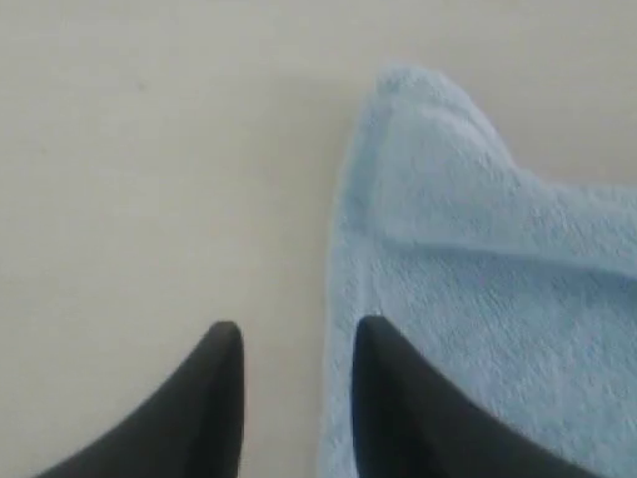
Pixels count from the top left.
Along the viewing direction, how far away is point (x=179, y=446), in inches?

2.8

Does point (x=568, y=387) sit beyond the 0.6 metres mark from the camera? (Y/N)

N

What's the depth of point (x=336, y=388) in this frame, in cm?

27.2

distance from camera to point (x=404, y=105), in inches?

11.5

